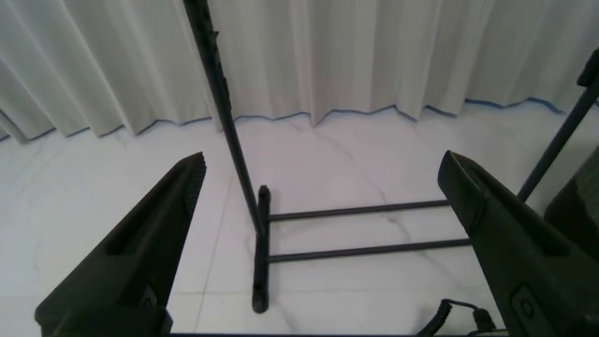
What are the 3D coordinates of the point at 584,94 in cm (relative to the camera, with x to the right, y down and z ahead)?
(56.5, -14.8, 59.5)

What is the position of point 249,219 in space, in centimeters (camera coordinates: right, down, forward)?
(-15.7, 16.1, 95.7)

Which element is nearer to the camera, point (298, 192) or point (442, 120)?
point (298, 192)

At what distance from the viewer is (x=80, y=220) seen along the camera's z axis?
1.01 metres

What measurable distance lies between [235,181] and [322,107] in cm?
48.4

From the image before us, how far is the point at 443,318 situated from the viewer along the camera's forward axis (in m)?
0.65

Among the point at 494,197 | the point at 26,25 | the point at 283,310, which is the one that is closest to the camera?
the point at 494,197

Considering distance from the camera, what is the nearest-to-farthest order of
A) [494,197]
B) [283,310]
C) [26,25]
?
[494,197]
[283,310]
[26,25]

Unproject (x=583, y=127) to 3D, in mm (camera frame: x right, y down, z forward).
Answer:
(1100, -158, 1161)

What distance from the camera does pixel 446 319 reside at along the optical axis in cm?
70.3

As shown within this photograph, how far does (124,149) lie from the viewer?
1274 mm

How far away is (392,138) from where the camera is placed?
47.32 inches

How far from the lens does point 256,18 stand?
1065mm

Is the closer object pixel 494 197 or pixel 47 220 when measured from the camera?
pixel 494 197

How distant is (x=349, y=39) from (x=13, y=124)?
1.49 meters

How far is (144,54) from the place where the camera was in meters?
1.16

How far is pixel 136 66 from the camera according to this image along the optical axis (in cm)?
121.7

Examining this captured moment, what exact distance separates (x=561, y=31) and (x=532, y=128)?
360 millimetres

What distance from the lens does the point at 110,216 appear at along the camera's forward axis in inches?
39.75

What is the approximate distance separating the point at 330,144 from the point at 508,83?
76.4cm

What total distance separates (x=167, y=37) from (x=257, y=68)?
35.0 cm

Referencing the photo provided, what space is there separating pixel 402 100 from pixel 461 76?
0.23 meters

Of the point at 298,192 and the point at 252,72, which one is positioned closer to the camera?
the point at 298,192
